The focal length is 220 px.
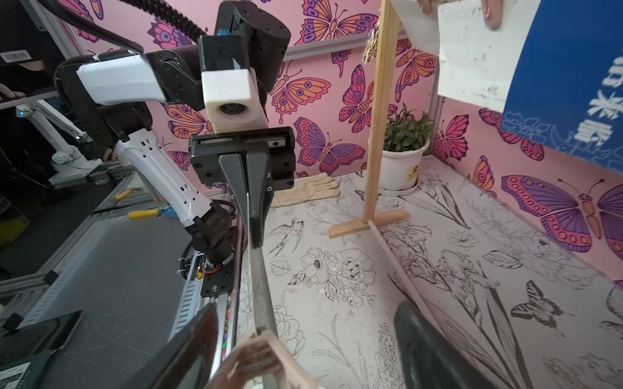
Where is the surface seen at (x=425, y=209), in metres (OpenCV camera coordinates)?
(0.336, 0.049, 0.617)

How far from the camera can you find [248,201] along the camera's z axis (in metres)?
0.200

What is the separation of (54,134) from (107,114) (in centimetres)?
100.2

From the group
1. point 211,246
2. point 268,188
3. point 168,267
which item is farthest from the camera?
point 168,267

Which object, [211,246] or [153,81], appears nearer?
[153,81]

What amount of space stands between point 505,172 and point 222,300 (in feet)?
2.584

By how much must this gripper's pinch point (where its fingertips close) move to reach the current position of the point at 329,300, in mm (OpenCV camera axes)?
(47, 162, 359)

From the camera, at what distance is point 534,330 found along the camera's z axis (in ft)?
1.206

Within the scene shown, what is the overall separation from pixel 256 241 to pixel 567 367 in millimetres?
498

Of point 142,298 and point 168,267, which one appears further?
point 168,267

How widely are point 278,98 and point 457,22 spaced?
538 mm

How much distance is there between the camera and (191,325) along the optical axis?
0.259 ft

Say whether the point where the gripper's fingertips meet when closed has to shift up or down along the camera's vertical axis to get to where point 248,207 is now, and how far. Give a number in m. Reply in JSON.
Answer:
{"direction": "up", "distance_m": 0.036}

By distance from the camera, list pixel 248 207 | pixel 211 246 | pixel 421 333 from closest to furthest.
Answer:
pixel 421 333, pixel 248 207, pixel 211 246

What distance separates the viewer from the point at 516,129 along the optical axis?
7.74 inches

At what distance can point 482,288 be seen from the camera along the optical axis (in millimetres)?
431

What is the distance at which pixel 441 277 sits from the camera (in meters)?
0.459

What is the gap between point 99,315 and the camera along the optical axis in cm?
49.3

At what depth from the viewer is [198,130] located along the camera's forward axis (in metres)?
0.704

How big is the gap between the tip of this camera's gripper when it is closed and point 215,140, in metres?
0.171

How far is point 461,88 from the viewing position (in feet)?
0.834

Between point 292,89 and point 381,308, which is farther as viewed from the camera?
point 292,89

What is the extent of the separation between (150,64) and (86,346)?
532 millimetres

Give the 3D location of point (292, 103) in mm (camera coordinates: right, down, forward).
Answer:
(-43, -263, 711)

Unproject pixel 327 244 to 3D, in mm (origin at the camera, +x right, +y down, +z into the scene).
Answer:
(55, 131, 566)

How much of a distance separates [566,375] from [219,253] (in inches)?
25.13

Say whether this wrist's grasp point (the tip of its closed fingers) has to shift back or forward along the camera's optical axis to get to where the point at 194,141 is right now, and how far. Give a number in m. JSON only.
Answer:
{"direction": "forward", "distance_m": 0.111}
